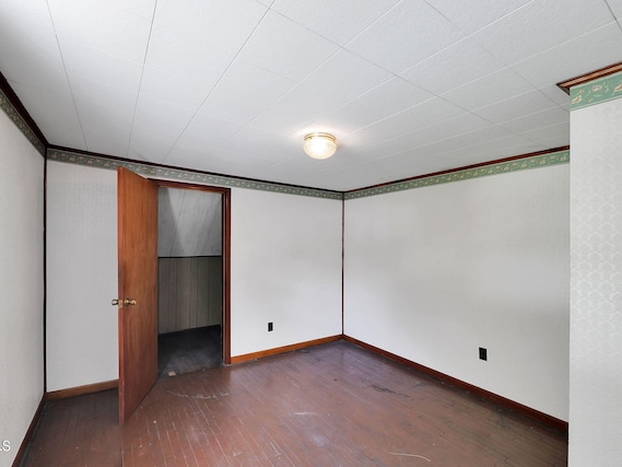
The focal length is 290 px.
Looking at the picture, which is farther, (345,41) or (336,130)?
(336,130)

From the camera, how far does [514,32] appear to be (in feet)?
3.76

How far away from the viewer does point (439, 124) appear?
202cm

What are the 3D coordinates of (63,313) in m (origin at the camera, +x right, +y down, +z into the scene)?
(-2.30, 0.74, 2.64)

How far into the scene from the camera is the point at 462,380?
10.1 feet

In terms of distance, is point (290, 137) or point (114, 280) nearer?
point (290, 137)

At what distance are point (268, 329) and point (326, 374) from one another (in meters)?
0.96

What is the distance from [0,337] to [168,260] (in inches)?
128

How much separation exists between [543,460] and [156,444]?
275 centimetres

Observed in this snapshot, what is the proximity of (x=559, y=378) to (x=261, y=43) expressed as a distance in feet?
10.6

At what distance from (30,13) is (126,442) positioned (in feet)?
8.54

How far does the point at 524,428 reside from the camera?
2.44m

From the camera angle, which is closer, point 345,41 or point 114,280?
point 345,41

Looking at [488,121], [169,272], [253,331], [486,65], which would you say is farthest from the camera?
[169,272]

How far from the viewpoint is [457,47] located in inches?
48.4

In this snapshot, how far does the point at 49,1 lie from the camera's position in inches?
38.0

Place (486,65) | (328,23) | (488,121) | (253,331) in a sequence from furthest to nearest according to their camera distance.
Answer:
(253,331), (488,121), (486,65), (328,23)

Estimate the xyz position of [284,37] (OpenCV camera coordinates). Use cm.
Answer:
(-11, -78, 116)

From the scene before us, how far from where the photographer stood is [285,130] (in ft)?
6.93

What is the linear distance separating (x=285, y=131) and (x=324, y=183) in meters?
1.90

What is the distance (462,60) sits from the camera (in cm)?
132

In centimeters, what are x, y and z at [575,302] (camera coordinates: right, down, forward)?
(134, 35, 152)

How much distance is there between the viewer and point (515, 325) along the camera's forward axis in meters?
2.72
